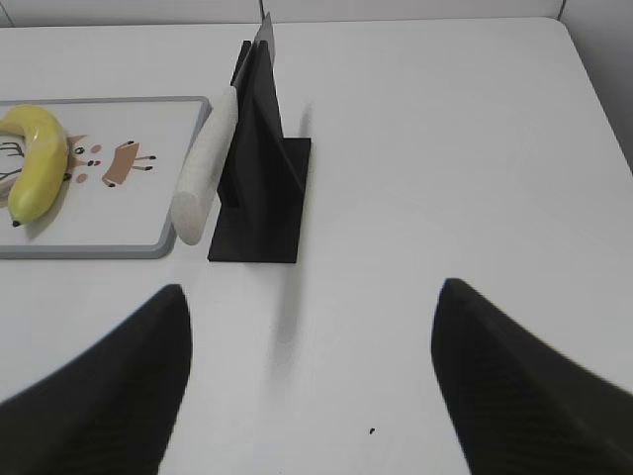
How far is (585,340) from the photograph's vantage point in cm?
36.1

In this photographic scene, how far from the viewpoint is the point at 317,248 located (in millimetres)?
429

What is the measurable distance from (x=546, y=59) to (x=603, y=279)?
0.301 m

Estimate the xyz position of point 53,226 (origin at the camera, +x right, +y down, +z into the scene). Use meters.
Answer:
(-0.248, 0.007, 0.459)

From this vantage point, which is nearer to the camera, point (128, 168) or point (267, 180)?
point (267, 180)

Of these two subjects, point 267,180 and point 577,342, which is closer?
point 577,342

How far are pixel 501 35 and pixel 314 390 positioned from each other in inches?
19.54

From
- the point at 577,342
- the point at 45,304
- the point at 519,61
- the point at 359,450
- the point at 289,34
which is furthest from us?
the point at 289,34

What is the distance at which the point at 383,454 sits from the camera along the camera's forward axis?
323mm

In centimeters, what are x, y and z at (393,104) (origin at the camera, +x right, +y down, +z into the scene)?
(8.4, -12.9, 54.5)

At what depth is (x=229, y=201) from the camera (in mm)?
364

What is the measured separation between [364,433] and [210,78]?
446 mm

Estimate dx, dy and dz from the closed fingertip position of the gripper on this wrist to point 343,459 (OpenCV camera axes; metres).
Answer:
(0.018, 0.134, 0.202)

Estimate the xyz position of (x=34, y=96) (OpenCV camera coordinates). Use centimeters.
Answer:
(-34.7, -15.0, 59.8)

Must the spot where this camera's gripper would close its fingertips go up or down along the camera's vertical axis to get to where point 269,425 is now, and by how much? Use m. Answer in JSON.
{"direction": "down", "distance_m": 0.118}

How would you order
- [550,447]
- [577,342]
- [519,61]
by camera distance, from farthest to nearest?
[519,61]
[577,342]
[550,447]

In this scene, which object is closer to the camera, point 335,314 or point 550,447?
point 550,447

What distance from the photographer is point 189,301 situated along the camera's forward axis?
405 mm

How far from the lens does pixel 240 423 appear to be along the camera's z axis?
342mm

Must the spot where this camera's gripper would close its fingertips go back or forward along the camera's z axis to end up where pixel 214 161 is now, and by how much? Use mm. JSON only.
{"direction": "forward", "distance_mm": 178}

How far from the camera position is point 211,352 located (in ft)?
1.232

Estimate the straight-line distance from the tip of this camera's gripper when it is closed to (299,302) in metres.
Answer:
0.280

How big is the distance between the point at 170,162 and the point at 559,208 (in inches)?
14.84

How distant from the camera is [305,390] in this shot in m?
0.353

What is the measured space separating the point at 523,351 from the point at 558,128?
0.482 m

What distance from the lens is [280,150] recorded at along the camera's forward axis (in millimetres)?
423

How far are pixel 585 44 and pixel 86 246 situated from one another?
2.119ft
